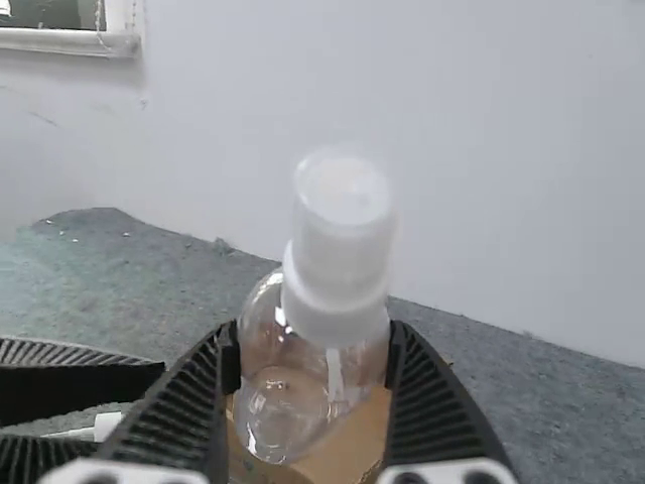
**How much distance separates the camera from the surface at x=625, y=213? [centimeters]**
42.4 cm

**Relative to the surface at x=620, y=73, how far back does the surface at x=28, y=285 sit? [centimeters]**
13.0 cm

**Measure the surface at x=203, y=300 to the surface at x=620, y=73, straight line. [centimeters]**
46.3 cm

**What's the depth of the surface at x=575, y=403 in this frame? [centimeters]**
38.9 cm

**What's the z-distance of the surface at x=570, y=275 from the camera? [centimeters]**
46.0 cm

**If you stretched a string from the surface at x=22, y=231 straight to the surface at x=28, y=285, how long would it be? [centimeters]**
18.5 cm

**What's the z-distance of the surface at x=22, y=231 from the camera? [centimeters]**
66.2 cm

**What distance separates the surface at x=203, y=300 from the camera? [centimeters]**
51.1 cm

